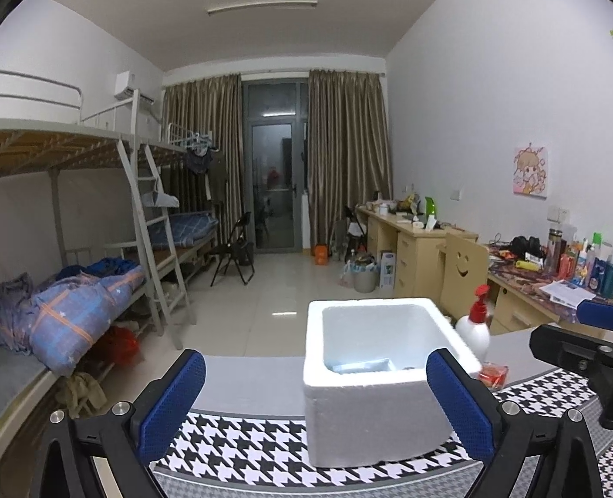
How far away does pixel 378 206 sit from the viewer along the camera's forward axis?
2.851m

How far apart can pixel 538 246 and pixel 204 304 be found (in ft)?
8.643

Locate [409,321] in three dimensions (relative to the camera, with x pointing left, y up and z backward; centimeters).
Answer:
(-14.8, -10.2, -35.4)

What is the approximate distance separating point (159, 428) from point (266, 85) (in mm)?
4257

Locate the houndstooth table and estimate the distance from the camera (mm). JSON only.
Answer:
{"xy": [243, 444], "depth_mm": 286}

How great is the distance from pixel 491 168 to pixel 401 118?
192.2 cm

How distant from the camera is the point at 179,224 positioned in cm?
313.0

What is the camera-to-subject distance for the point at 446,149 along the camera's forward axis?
6.999 ft

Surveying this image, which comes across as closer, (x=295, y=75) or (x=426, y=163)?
(x=426, y=163)

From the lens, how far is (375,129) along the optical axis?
11.500 ft

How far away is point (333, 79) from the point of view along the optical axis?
3.314 metres

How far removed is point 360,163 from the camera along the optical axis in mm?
3617

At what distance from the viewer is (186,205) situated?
361.0 centimetres

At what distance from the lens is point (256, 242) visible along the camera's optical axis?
13.278 feet

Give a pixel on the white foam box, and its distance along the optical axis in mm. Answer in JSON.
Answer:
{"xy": [374, 388], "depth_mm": 206}

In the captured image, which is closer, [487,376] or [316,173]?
[487,376]

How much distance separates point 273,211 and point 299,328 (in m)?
2.308

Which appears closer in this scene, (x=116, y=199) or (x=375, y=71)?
(x=116, y=199)

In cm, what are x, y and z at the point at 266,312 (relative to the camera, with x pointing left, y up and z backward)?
(34.3, -54.1, -223.0)
